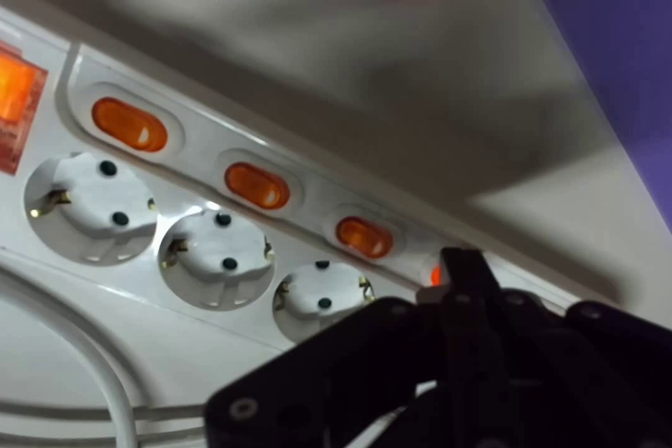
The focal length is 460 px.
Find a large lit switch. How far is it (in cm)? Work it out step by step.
Position in the image: (2, 81)
Endpoints: (11, 51), (11, 174)
Size in pixels = 174 - 51 = 123 px
Physical size ≈ 3.6 cm
Distance from the camera = focal length * physical size / size in pixels = 460 * 3.6 / 123 = 13.5 cm
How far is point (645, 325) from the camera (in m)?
0.116
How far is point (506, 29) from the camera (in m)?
0.181
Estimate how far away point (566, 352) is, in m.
0.097
